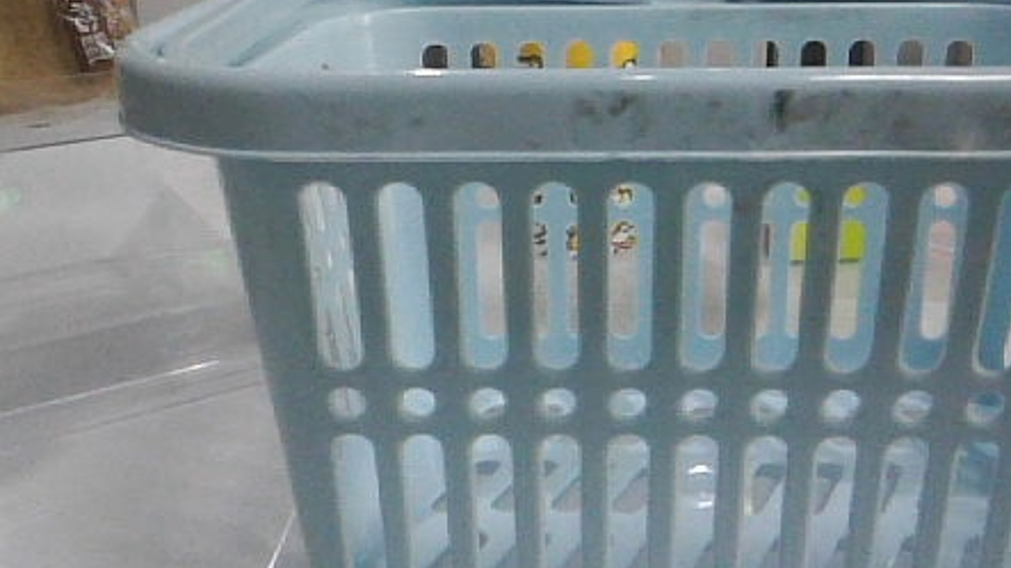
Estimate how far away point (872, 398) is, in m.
0.299
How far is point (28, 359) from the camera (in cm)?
53.4
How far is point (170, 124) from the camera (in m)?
0.259
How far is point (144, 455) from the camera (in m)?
0.456
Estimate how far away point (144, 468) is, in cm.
44.7
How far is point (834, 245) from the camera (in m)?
0.278
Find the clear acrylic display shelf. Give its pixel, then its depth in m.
(55, 288), 0.616 m
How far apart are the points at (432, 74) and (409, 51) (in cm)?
21.8
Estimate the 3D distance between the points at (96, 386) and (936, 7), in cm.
39.8
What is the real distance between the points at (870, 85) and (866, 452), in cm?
10.9
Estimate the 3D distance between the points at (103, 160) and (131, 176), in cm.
6.4
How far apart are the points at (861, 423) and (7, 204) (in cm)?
65.8
